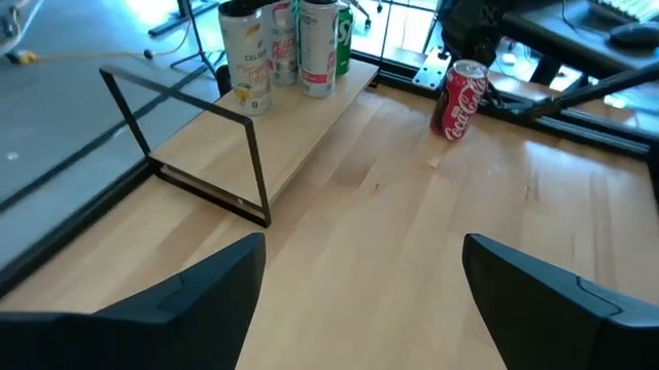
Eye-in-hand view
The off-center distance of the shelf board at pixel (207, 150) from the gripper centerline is 191 mm to the left.
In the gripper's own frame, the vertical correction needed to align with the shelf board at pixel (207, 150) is 57 mm down.
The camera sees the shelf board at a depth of 479 mm.
